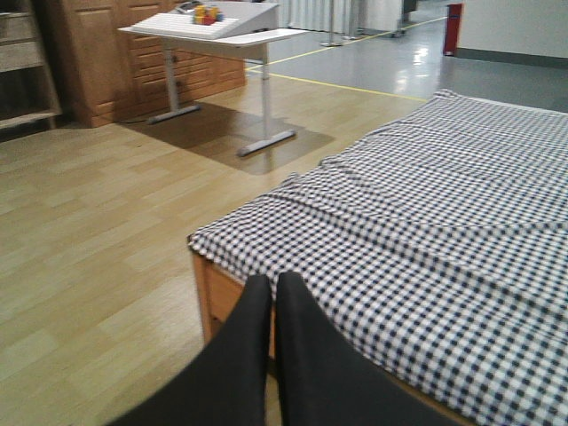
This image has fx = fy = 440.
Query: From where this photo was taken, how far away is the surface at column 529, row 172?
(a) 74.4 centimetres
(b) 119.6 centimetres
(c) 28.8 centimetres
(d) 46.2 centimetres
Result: (b)
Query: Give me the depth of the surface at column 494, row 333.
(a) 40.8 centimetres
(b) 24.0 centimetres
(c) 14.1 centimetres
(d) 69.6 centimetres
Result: (d)
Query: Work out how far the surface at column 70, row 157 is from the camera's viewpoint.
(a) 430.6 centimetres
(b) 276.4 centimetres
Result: (b)
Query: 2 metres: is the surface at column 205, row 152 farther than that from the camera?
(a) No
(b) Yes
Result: (b)
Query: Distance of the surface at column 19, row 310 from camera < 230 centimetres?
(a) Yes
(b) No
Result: (a)
